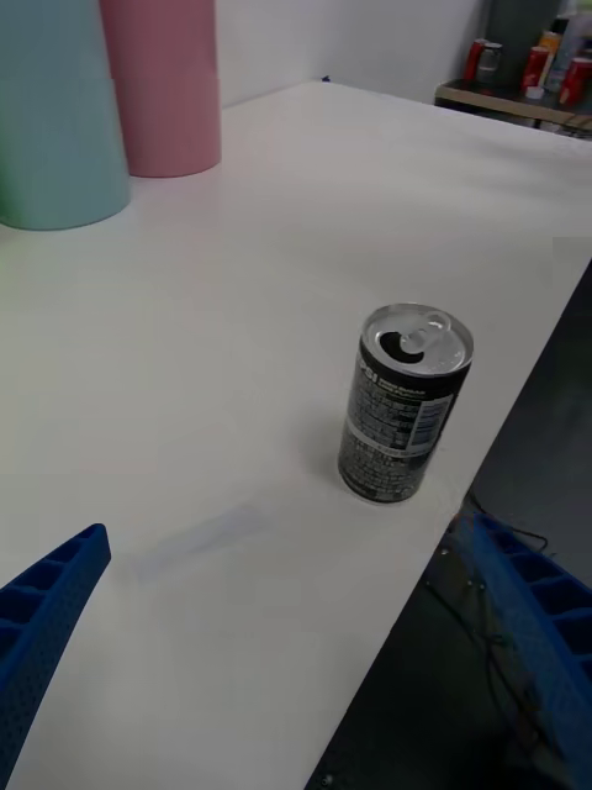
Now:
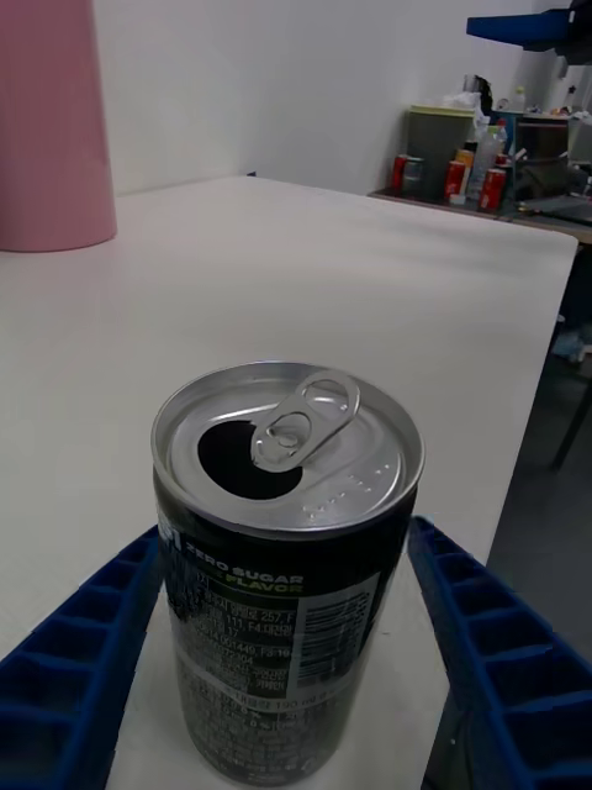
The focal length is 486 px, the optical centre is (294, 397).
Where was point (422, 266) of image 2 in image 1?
[487, 192]
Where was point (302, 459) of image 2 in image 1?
[424, 349]
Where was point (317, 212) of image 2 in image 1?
[393, 128]
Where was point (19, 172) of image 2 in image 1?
[155, 109]
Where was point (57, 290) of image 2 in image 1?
[193, 215]
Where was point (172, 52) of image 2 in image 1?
out of view
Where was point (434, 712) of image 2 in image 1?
[466, 483]
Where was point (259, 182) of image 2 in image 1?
[336, 90]
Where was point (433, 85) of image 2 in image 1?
out of view
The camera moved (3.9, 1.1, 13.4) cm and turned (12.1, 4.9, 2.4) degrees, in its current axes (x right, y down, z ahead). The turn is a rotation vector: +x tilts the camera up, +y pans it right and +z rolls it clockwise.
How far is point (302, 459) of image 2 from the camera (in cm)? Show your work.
Match in image 1: (424, 349)
Lens distortion: small
Without the rotation = (424, 349) rotated by (-12.1, -4.9, -2.4) degrees = (380, 448)
Shift in x = 380 - 302 = 78 px
Pixels from centre = 380 - 294 = 86 px
Depth = (focal length * move right - pixels from centre * move ahead) / shift = (486 * 3.9 - 86 * 13.4) / 78 = (1895.4 - 1152.4) / 78 = 743 / 78 = 9.5 cm
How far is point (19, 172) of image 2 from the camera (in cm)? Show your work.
Match in image 1: (155, 109)
Lens distortion: small
Without the rotation = (155, 109) rotated by (-12.1, -4.9, -2.4) degrees = (115, 234)
Shift in x = 115 - 19 = 96 px
Pixels from centre = 115 - 294 = -179 px
Depth = (focal length * move right - pixels from centre * move ahead) / shift = (486 * 3.9 - (-179) * 13.4) / 96 = (1895.4 - (-2398.6)) / 96 = 4294 / 96 = 44.7 cm
